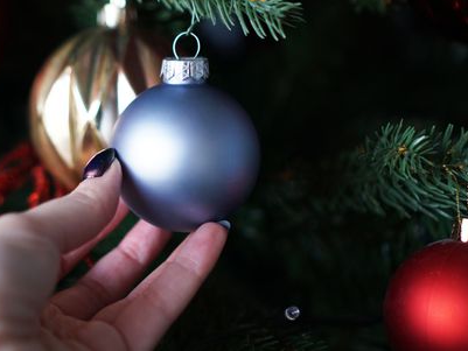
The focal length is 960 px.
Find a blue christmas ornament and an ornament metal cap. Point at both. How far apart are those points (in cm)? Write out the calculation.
Blue christmas ornament: pixel (186, 151), depth ≈ 36.7 cm
Ornament metal cap: pixel (184, 70), depth ≈ 38.6 cm
Gap across the image ≈ 3.2 cm
Depth gap = 38.6 - 36.7 = 1.9 cm
Total distance = √(gap across the image² + depth gap²) = √(3.2² + 1.9²) = 3.7 cm
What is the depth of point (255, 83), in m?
0.558
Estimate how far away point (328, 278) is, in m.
0.508
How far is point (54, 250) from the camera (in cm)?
34.2
